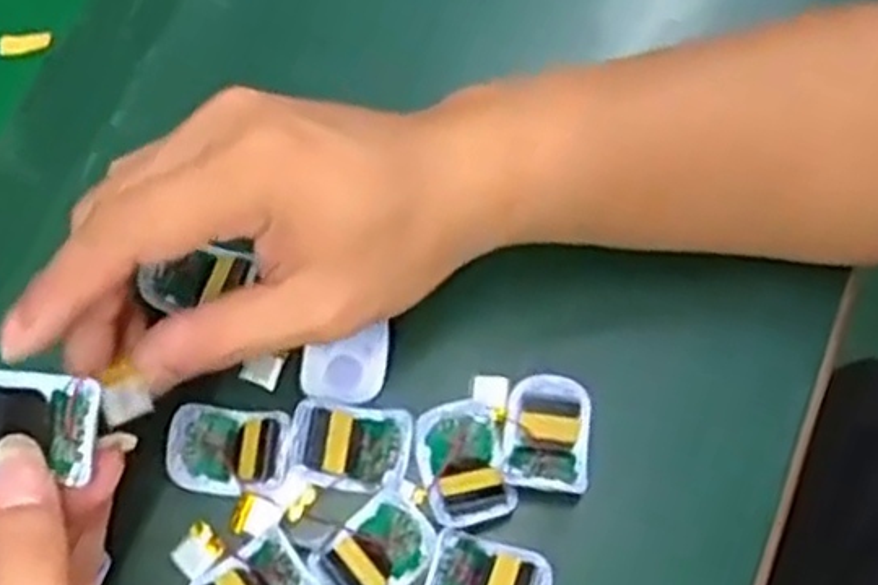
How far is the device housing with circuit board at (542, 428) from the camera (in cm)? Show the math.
Edge pixels: (547, 373), (547, 493)
True size: about 4.3 cm
Size in pixels = 493 - 373 = 120 px
Focal length: about 1110 px
Distance = focal length * true size / size in pixels = 1110 * 4.3 / 120 = 39.8 cm
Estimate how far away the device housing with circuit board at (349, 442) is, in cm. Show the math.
Edge pixels: (290, 441), (406, 454)
True size: about 4.2 cm
Size in pixels = sqrt((406 - 290)^2 + (454 - 441)^2) = 117 px
Distance = focal length * true size / size in pixels = 1110 * 4.2 / 117 = 39.8 cm
